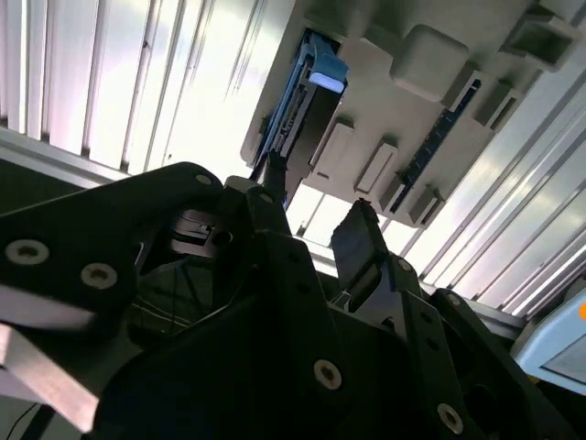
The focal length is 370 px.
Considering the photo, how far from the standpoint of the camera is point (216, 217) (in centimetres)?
10.2

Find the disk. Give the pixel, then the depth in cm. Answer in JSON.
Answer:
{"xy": [302, 101], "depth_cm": 18.1}

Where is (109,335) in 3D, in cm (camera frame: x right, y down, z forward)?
(-3.2, 2.1, 6.4)

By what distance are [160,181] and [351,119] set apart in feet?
0.862

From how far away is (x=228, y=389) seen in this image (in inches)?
2.44

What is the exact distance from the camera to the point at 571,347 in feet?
1.439

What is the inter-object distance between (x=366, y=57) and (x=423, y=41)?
140 millimetres

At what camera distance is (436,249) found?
0.417m

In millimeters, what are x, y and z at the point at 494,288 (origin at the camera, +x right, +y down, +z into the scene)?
(250, 86, 444)

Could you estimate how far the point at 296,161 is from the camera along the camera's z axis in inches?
7.77

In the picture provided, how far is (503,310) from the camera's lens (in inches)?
18.22

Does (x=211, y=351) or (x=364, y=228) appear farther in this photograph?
(x=364, y=228)

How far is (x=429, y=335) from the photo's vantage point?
8.6 centimetres

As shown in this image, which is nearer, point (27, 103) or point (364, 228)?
point (364, 228)

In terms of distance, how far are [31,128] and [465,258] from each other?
19.05 inches

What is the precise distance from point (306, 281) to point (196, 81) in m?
0.295

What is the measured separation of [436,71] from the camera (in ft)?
0.584

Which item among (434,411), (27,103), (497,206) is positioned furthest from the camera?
(497,206)
